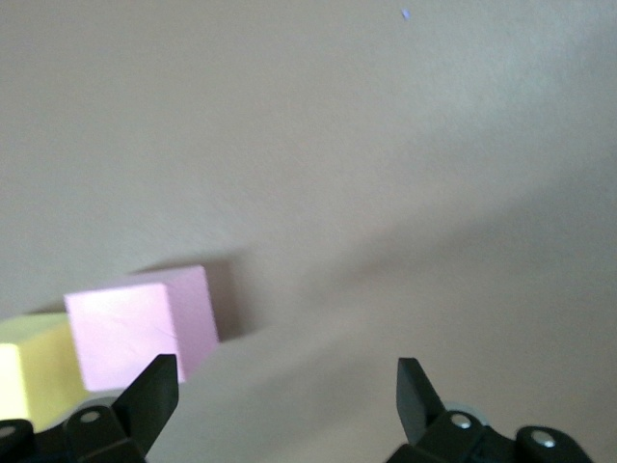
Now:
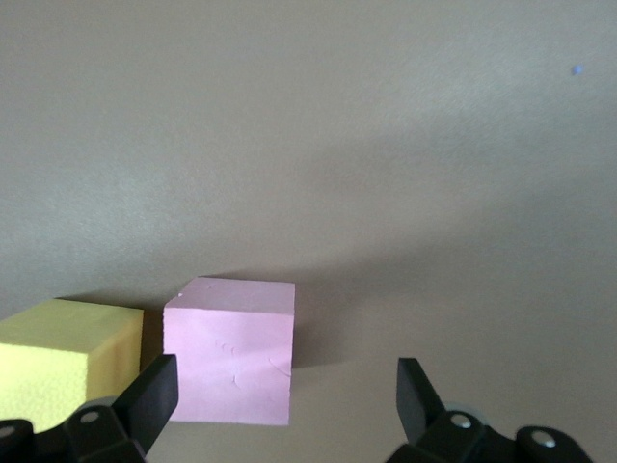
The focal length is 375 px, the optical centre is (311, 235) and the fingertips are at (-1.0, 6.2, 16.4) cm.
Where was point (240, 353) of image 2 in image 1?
[130, 323]
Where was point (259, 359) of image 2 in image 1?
[146, 325]
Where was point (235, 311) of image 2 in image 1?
[120, 288]
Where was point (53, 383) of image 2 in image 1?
out of view
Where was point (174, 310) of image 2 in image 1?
[74, 296]
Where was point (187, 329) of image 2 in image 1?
[86, 311]
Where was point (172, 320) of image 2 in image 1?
[74, 306]
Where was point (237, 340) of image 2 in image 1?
[126, 313]
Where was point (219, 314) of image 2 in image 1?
[109, 294]
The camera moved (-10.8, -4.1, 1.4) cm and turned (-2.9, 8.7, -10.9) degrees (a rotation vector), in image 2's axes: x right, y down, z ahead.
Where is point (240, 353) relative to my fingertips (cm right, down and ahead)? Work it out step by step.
Same point in image 1: (130, 323)
Lens distortion: small
With the camera's turn undone = (130, 323) rotated by (2.9, -8.7, 10.9) degrees = (43, 266)
Shift in x = 43 - 240 = -197 px
Pixels from centre = 43 - 311 = -268 px
Depth = (focal length * move right - pixels from centre * move ahead) / shift = (375 * (-10.8) - (-268) * 1.4) / (-197) = (-4050 - (-375.2)) / (-197) = -3674.8 / (-197) = 18.7 cm
Right of the camera = (x - centre x) * depth / focal length = (240 - 311) * 18.7 / 375 = -3.5 cm
Down from the camera = (y - centre y) * depth / focal length = (353 - 235) * 18.7 / 375 = 5.9 cm
From the fingertips = (right, down, depth) - fingertips = (-3.5, 5.9, 18.7) - (-1.0, 6.2, 16.4) = (-2.5, -0.3, 2.3) cm
Between the fingers? no
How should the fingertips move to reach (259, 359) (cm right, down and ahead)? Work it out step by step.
Same point in image 1: (146, 325)
Lens distortion: small
With the camera's turn undone = (146, 325) rotated by (2.9, -8.7, 10.9) degrees = (61, 271)
Shift in x = 61 - 259 = -198 px
Pixels from centre = 61 - 311 = -250 px
Depth = (focal length * move right - pixels from centre * move ahead) / shift = (375 * (-10.8) - (-250) * 1.4) / (-198) = (-4050 - (-350)) / (-198) = -3700 / (-198) = 18.7 cm
Right of the camera = (x - centre x) * depth / focal length = (259 - 311) * 18.7 / 375 = -2.6 cm
Down from the camera = (y - centre y) * depth / focal length = (359 - 235) * 18.7 / 375 = 6.2 cm
From the fingertips = (right, down, depth) - fingertips = (-2.6, 6.2, 18.7) - (-1.0, 6.2, 16.4) = (-1.6, 0.0, 2.3) cm
Between the fingers? no
